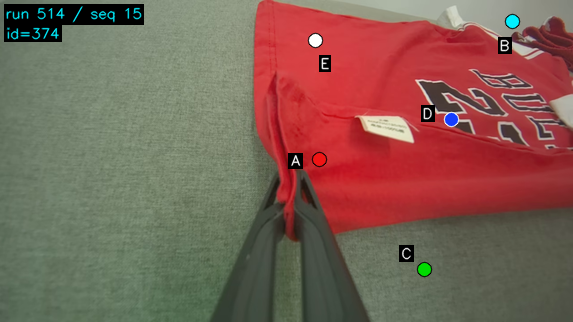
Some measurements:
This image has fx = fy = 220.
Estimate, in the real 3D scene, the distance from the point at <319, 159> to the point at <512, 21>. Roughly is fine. around 0.81 m
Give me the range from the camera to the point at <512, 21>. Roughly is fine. around 0.54 m
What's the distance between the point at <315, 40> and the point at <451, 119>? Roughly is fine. around 0.13 m
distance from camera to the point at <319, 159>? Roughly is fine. around 0.12 m
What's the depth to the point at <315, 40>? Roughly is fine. around 0.19 m
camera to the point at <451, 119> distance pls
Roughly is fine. around 0.16 m
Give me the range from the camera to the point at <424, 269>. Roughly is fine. around 0.11 m
